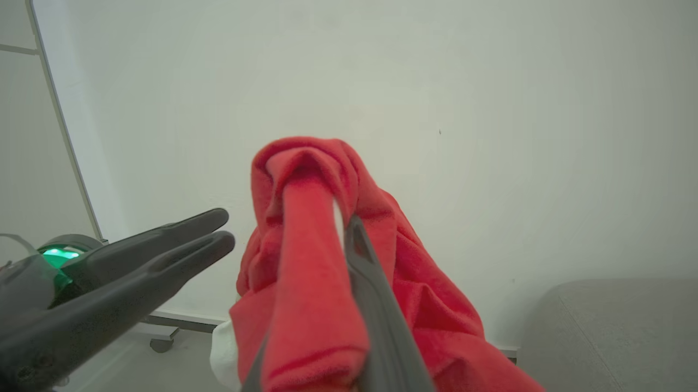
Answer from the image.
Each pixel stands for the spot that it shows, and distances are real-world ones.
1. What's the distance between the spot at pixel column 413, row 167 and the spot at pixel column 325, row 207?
Best guess: 48.6 centimetres.
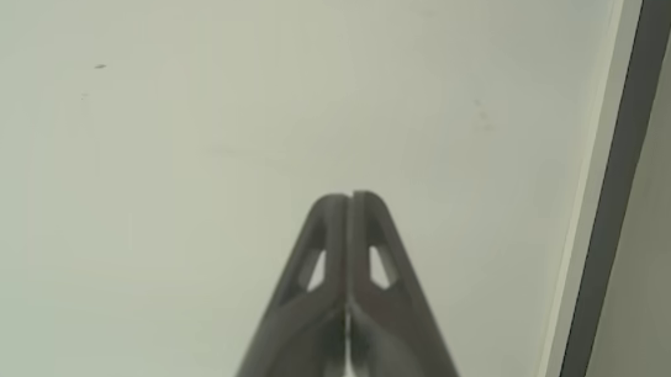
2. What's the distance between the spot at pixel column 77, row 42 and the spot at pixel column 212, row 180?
Best guess: 16.8 centimetres.
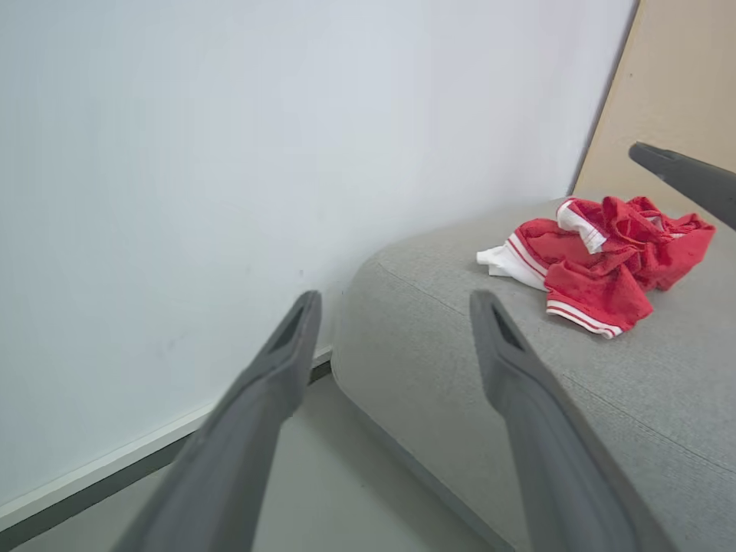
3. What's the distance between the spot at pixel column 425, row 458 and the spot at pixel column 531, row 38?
Best guess: 80.7 centimetres.
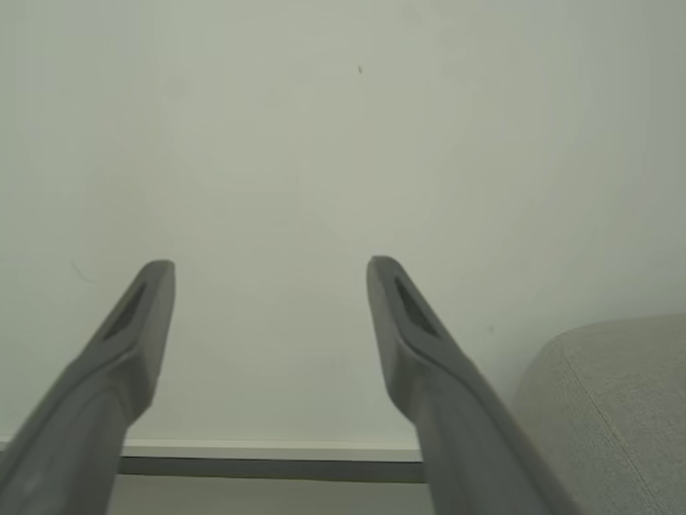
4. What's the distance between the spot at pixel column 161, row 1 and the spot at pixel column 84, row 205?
Best guess: 25.9 centimetres.
